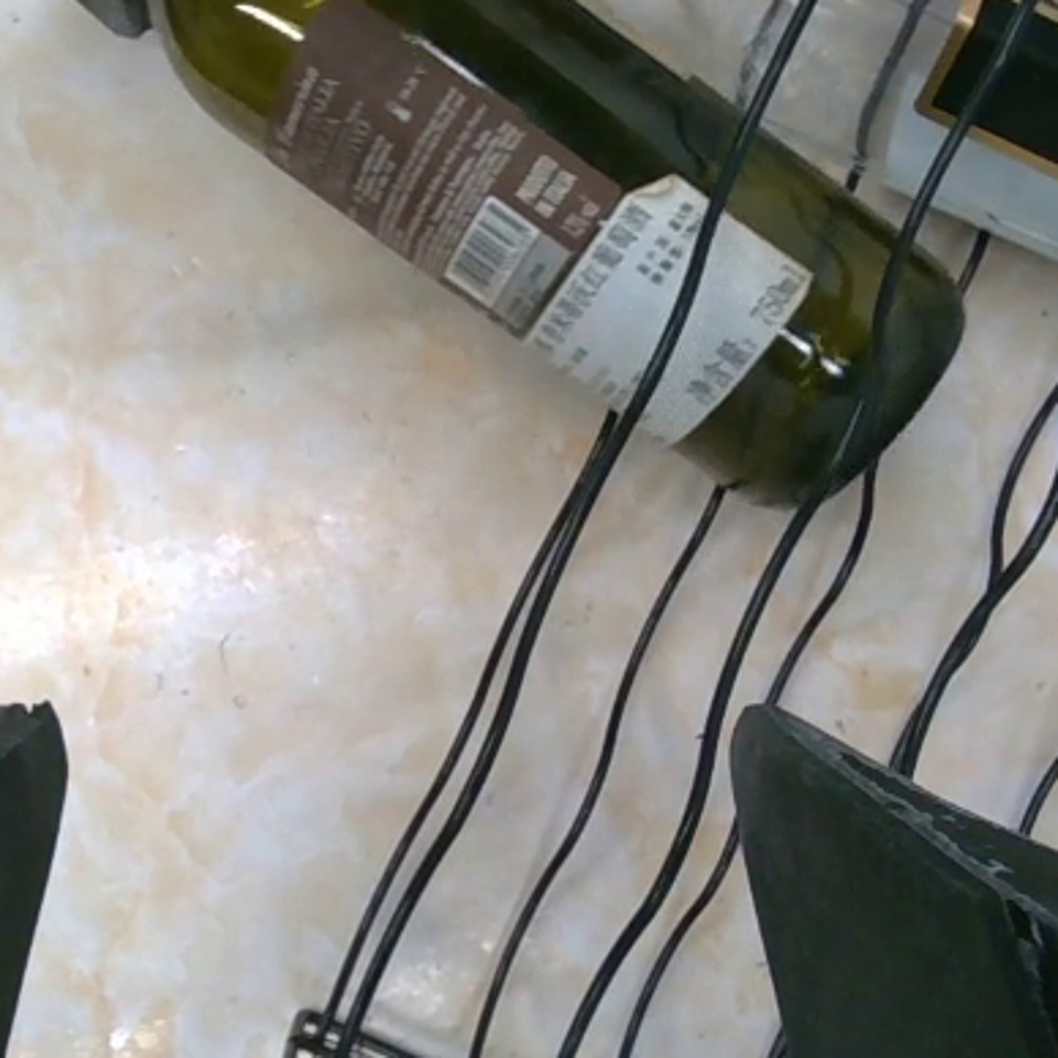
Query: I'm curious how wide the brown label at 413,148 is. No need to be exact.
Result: 4 cm
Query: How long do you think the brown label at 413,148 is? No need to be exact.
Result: 8 cm
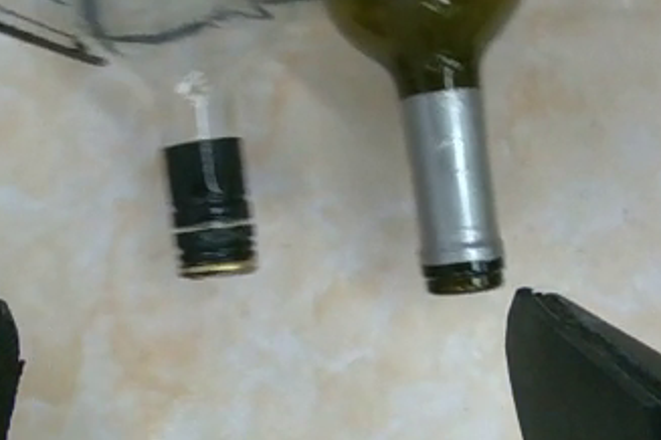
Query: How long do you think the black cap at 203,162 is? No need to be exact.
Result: 5 cm
